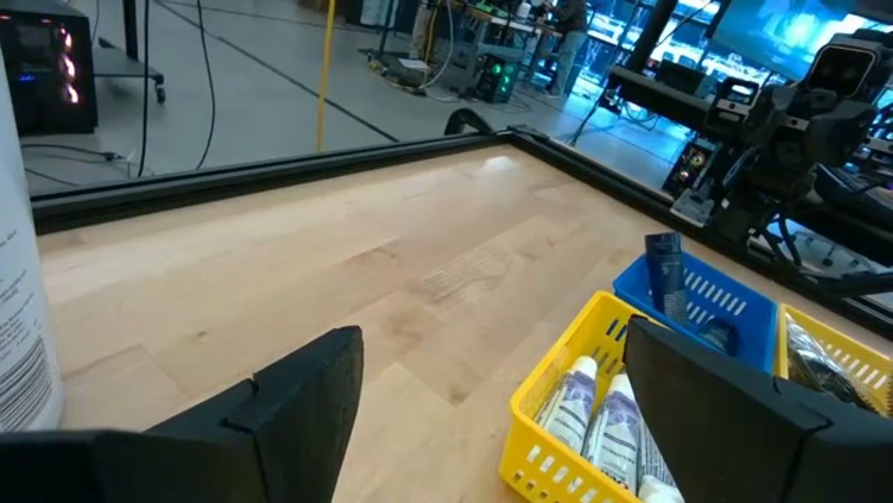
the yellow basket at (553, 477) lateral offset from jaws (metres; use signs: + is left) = -0.038
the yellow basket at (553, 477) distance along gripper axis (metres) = 0.065
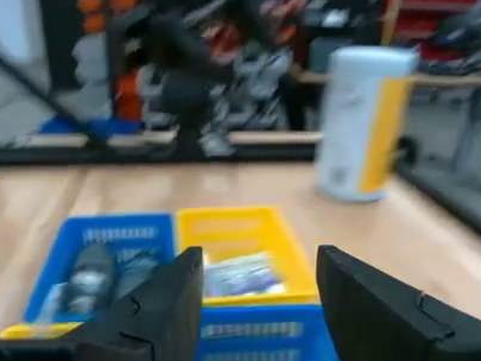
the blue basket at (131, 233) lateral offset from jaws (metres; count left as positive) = 0.108
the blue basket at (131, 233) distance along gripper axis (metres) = 0.278
